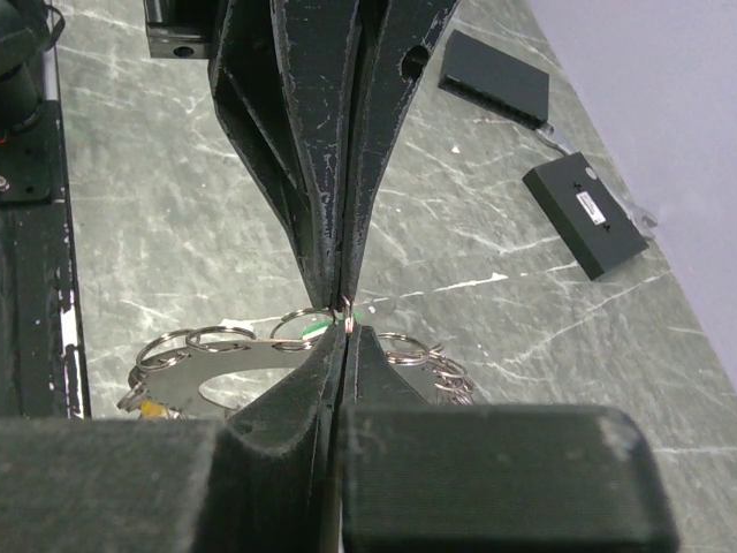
### Give the depth of the spot at pixel 405,408 relative to the camera.
35 mm

### Tell me: the spot at pixel 61,196 or the spot at pixel 226,163, which is nearer the camera?
the spot at pixel 61,196

### Distance of the spot at pixel 405,408 relative to the spot at pixel 686,522?
638 mm

### Could you figure out which of the spot at pixel 633,153 and the spot at pixel 251,24 is farther away?
the spot at pixel 633,153

### Report the depth value at the spot at pixel 686,522.
519 mm

### Distance of the spot at pixel 590,106 relative to the spot at pixel 633,153?
109 mm

### The spot at pixel 590,106 — depth?
767 mm

